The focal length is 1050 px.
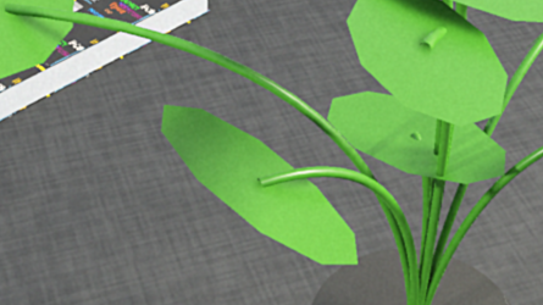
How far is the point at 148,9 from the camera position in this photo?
31.99 inches

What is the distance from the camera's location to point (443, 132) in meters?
0.40

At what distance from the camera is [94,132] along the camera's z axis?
74.6 cm

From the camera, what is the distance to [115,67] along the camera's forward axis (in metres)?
0.80

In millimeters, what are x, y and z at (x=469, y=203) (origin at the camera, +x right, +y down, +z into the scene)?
(134, 34, 703)

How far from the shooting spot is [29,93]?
76.0 cm

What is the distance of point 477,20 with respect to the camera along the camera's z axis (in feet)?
2.81

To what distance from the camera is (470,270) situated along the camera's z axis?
534 mm

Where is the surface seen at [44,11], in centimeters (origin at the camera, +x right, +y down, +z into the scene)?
(-8.4, -5.2, 39.8)

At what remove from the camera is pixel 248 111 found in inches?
30.16

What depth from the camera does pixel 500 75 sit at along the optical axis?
0.31 meters
